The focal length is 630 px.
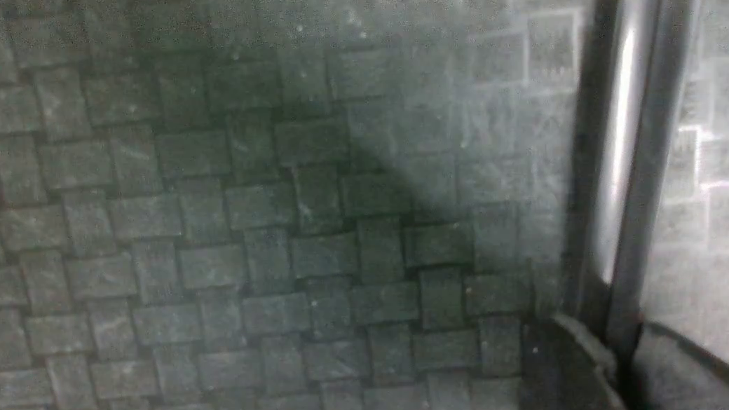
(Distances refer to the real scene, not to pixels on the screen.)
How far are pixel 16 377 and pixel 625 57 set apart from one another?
0.425ft

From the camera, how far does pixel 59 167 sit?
4.56 inches

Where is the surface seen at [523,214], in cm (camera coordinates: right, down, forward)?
(2.9, 0.2, 11.7)

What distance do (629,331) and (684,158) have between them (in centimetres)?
3.3

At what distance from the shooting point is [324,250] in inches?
4.71

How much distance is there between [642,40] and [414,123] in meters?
0.040

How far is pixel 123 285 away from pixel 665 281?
10.2 centimetres

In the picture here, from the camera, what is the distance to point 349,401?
5.03 inches

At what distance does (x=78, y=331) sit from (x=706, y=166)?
0.398 ft

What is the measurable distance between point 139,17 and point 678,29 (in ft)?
0.294

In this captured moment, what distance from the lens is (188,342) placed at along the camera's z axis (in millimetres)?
125

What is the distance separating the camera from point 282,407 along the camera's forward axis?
0.129 m

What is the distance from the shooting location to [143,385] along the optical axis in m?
0.128

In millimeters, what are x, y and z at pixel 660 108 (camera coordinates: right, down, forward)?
(50, -16, 108)

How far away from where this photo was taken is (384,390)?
0.127 meters

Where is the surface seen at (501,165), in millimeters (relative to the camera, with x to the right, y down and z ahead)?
(25, -7, 114)

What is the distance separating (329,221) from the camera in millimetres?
118

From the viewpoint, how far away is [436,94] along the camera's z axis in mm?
111
